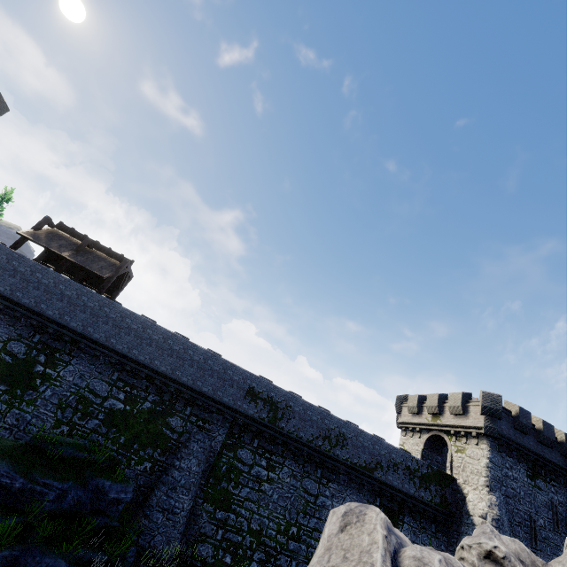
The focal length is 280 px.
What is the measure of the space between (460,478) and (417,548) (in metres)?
27.5

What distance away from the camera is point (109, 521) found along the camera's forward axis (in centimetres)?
1230

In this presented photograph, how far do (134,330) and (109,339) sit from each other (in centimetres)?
145

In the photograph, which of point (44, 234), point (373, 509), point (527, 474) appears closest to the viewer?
point (373, 509)

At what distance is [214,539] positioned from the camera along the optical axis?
16312 mm

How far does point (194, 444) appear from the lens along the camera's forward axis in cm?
1722

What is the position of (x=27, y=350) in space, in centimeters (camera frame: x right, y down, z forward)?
(-1496, 392, 1659)

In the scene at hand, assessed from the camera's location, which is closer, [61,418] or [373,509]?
[373,509]

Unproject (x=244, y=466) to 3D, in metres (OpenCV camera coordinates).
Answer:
(-2.47, 11.75, 18.20)

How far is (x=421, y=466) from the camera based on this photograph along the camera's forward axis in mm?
21875

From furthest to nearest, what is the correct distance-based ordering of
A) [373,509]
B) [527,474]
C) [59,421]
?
[527,474] → [59,421] → [373,509]

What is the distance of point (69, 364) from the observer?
17016mm

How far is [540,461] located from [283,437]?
20.8 m

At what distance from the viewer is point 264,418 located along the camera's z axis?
19.2 m

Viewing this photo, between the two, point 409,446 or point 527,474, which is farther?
point 409,446

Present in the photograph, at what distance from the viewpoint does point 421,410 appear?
28.6m

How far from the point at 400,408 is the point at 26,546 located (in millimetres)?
30841

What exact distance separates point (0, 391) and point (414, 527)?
2798cm

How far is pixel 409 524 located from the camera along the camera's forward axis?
2044 centimetres

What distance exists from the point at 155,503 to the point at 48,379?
365 inches

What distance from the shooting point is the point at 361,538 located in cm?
206

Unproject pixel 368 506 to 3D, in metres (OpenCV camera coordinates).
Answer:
(0.75, 1.96, 2.50)

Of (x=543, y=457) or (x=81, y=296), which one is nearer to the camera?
(x=81, y=296)
